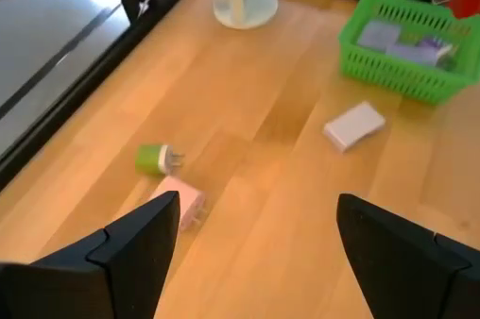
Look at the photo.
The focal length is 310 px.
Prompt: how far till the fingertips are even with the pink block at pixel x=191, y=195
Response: 182 mm

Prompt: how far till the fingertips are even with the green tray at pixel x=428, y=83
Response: 255 mm

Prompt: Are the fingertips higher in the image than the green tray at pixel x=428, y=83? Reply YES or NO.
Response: NO

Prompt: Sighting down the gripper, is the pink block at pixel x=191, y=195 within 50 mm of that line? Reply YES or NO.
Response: NO

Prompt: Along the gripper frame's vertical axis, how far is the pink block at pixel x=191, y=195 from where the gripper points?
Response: 93 mm down

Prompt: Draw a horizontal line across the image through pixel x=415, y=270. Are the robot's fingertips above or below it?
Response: above

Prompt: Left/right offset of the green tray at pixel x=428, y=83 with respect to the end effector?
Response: 216 mm to the right

